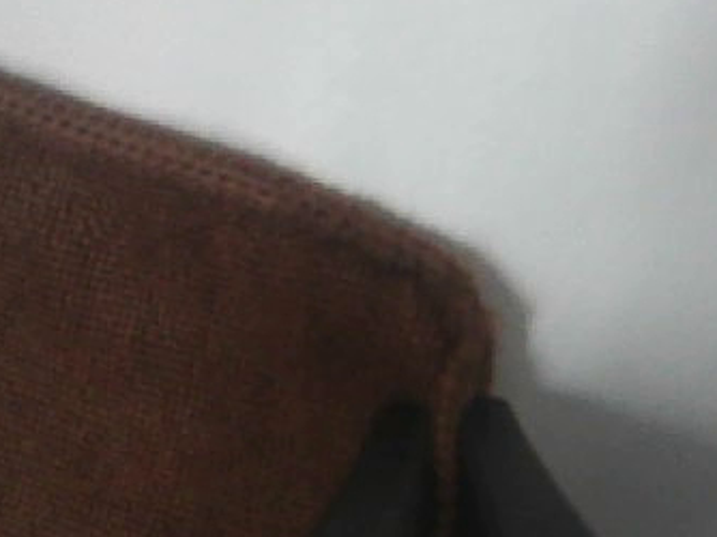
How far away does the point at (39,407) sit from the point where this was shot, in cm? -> Roughly 14.1 centimeters.
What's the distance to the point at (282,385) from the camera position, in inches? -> Roughly 5.3 inches.
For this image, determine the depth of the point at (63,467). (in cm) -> Roughly 14.1 centimeters.
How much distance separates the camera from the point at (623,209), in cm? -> Roughly 12.3 centimeters.
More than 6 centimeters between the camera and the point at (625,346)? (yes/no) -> Yes.
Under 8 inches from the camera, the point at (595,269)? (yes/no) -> Yes.
